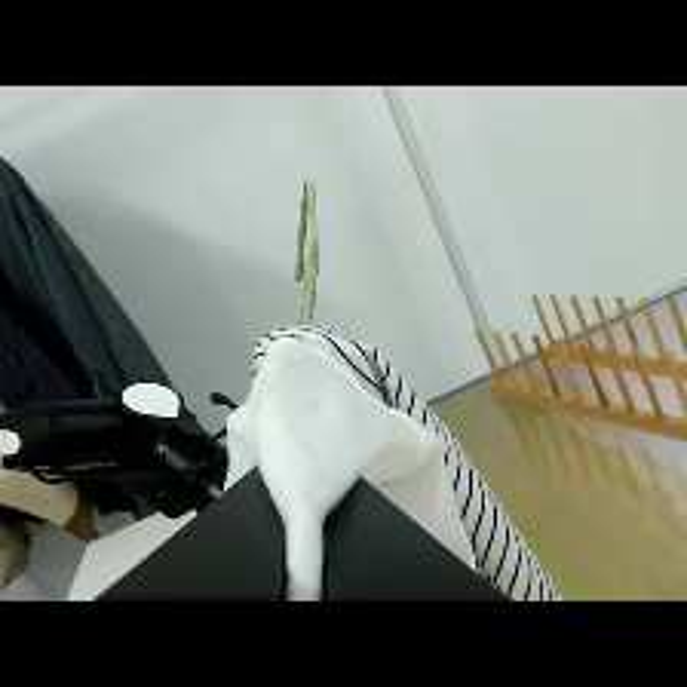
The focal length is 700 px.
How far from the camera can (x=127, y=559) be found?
1057mm

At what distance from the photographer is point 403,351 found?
1.220 meters

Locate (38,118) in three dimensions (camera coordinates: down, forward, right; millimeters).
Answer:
(-417, 1132, -415)

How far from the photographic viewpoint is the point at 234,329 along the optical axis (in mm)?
1227

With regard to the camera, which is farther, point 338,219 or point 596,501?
point 338,219

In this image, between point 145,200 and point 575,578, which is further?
point 145,200

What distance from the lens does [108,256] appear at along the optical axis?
1.194 meters

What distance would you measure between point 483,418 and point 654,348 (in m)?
0.239

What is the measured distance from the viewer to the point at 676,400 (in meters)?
0.799

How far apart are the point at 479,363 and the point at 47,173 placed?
792 mm

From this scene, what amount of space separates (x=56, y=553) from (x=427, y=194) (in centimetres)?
91.5

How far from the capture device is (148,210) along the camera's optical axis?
117.1 centimetres

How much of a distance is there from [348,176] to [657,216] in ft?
1.618

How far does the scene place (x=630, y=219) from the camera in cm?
112.3

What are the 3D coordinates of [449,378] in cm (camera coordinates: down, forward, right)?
(0.1, 122.4, 26.3)

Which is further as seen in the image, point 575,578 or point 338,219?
point 338,219

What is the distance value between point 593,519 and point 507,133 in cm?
67.5

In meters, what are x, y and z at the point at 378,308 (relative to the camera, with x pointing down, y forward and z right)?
(-0.119, 1.205, 0.139)

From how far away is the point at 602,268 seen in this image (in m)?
1.143

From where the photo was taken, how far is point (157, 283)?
120.6 cm

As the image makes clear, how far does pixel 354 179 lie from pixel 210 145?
240mm
